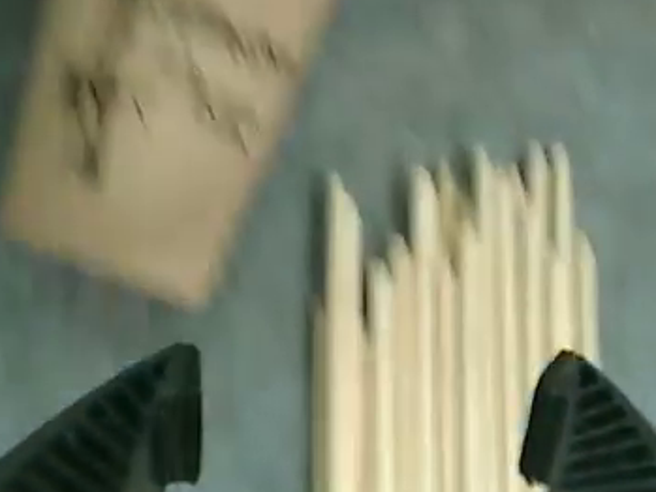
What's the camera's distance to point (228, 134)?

It's 19.8 centimetres away.

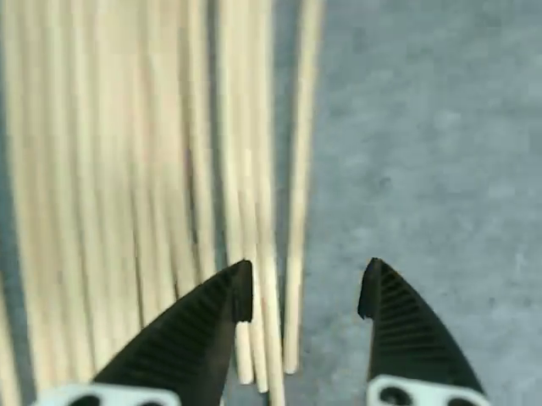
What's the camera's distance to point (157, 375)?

It's 8.2 centimetres away.

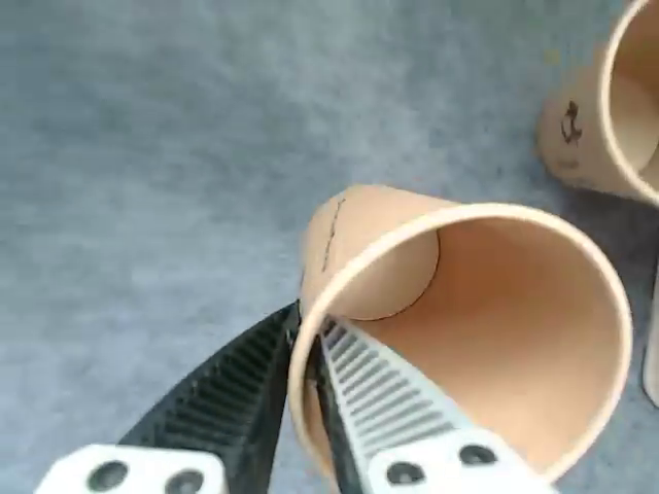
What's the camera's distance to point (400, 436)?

It's 8.4 centimetres away.

